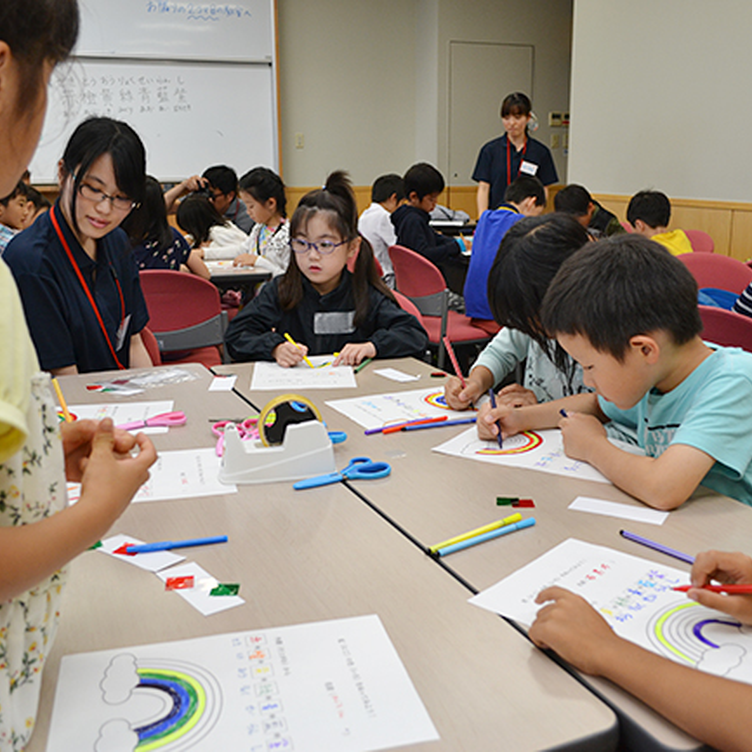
Tell me the distance from the camera to the worksheet with rainbow drawing at pixel (650, 612). Measure in metres. Tell me briefly. -> 1.02 m.
How far into the scene is the boy writing on paper at pixel (652, 384), counting from the camera, in metres? Tell me briefly. -> Close to 1.37 m.
Please report the distance between the lens and the red lanyard at pixel (85, 287). Measure in metres. Tell me briefly. -> I'd say 2.02 m.
